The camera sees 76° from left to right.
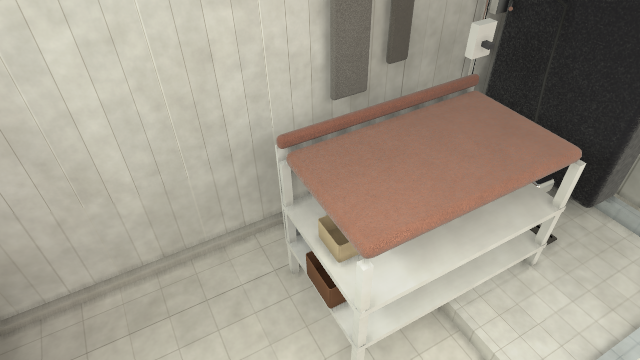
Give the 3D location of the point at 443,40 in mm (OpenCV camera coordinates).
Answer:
(898, -1014, 2993)

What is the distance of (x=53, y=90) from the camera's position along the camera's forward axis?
1946 mm

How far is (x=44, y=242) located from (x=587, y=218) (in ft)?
11.748

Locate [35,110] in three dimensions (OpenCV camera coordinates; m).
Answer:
(-1.353, -0.331, 1.957)

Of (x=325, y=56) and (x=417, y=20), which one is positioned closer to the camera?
(x=325, y=56)

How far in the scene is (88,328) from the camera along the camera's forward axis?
2.534 m

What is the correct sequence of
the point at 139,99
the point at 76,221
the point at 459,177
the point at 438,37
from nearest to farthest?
the point at 459,177 < the point at 139,99 < the point at 76,221 < the point at 438,37

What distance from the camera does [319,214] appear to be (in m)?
2.344

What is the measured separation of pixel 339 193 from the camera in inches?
74.12

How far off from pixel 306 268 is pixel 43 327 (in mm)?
1678

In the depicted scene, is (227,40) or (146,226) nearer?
(227,40)

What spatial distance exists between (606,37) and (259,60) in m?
2.047

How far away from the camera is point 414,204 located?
5.964 ft

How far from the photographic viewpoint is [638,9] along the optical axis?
88.26 inches

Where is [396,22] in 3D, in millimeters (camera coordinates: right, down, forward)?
(478, -984, 2570)

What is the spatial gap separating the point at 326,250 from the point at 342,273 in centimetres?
16.6

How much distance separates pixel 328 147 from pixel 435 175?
562 mm

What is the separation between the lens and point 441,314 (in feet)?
8.389

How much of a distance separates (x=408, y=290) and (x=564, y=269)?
1341 mm

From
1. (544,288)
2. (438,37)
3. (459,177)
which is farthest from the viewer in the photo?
(438,37)

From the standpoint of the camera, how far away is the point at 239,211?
2.973 m

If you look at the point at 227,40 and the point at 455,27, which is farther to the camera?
the point at 455,27

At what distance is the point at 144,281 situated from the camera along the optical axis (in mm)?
2792
